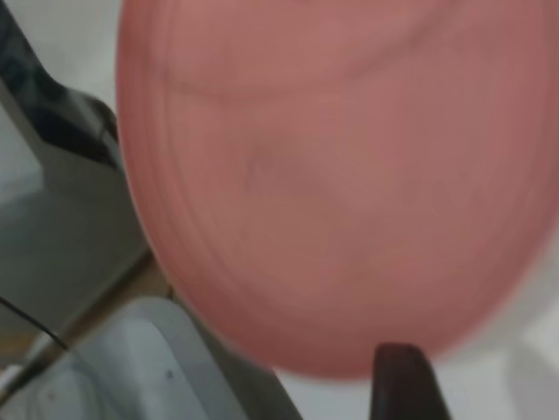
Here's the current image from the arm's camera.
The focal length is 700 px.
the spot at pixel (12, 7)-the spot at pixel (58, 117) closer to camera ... The spot at pixel (12, 7)
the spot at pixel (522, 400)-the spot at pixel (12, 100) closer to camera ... The spot at pixel (522, 400)
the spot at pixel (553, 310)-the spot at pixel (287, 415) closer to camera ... The spot at pixel (553, 310)
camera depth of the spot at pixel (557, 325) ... 33cm
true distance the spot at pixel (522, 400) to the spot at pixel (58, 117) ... 115cm
